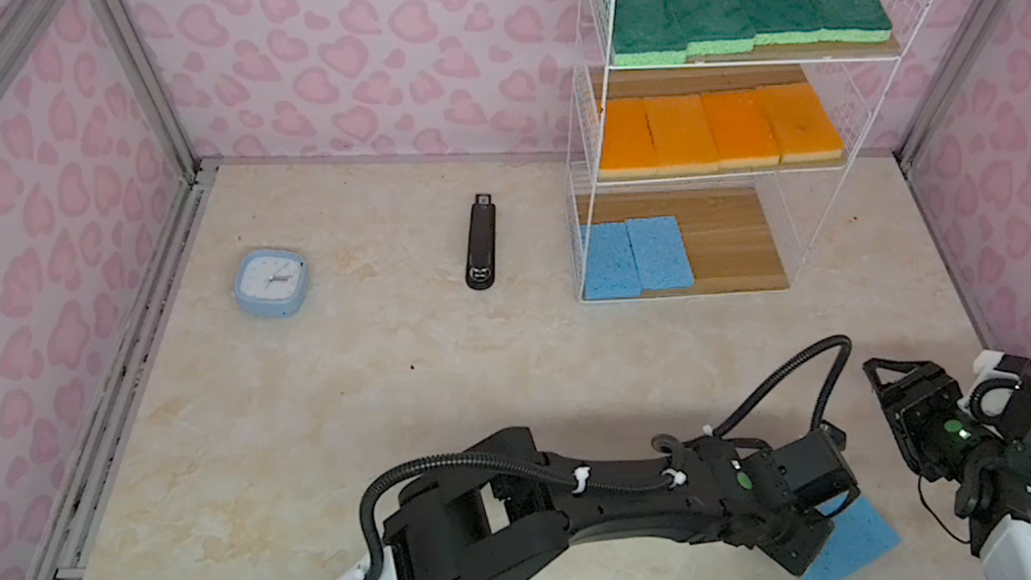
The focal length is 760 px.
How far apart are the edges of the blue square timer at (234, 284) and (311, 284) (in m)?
0.10
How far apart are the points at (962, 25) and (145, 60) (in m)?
1.17
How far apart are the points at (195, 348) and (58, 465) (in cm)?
20.7
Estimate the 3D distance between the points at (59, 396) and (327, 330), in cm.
33.3
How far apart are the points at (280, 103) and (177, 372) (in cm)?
43.2
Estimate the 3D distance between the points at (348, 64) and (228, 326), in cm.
41.4
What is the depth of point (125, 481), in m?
0.90
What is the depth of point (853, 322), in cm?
103.6
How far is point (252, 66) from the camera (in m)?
1.13
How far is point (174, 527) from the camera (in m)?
0.87
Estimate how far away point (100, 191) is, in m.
1.04
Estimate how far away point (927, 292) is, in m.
1.06
